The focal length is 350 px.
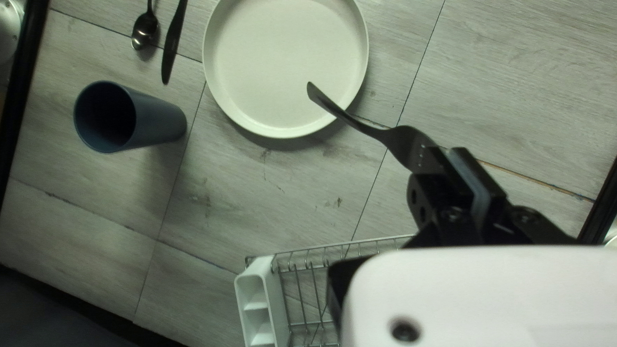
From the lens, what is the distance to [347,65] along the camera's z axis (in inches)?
20.58

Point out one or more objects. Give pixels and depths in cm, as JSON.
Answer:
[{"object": "tall blue-grey tapered cup", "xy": [154, 121], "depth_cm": 47.1}, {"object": "round off-white plate", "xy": [286, 57], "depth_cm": 53.6}]

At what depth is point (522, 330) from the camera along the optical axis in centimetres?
6.4

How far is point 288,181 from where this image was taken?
0.556 metres

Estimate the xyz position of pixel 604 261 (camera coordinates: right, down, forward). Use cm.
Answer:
(6.8, 2.0, 7.8)

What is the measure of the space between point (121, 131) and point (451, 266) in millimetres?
538

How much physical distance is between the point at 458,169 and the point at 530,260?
2.35 inches

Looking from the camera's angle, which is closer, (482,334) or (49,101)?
(482,334)

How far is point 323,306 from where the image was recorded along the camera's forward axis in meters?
0.565

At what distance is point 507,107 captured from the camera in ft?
1.624

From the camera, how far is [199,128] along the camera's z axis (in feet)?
1.870

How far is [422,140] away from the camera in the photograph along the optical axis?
0.156 meters

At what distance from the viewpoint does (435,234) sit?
109 mm

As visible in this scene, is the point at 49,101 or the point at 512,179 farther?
the point at 49,101

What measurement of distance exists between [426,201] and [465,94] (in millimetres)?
437

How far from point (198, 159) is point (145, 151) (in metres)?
0.096

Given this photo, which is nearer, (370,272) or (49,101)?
(370,272)

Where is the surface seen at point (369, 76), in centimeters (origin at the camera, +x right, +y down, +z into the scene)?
(9.5, -14.6, 52.1)
